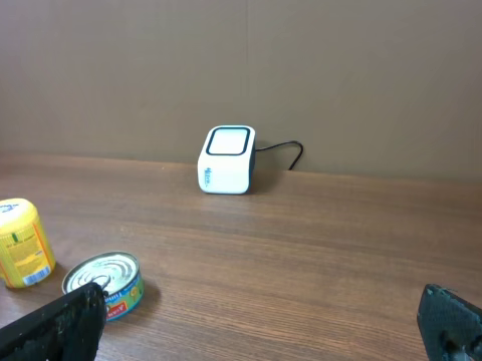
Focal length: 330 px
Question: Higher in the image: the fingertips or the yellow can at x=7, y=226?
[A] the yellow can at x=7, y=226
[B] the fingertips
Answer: A

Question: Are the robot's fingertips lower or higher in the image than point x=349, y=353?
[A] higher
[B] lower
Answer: A

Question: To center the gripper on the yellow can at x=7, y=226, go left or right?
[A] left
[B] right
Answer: A

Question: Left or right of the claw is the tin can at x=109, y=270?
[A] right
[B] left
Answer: B

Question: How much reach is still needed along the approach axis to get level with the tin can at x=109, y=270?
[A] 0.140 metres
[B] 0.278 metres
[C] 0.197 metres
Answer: C

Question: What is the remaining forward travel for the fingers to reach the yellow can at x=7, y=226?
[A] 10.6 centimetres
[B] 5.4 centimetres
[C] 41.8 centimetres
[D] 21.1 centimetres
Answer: D

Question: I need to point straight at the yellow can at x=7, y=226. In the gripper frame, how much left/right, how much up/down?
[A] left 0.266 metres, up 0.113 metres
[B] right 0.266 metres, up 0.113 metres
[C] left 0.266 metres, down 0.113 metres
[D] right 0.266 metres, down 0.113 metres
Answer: C

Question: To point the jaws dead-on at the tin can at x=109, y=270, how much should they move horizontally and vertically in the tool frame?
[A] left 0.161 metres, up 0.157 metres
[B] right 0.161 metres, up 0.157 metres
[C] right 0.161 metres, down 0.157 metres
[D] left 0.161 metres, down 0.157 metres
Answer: D

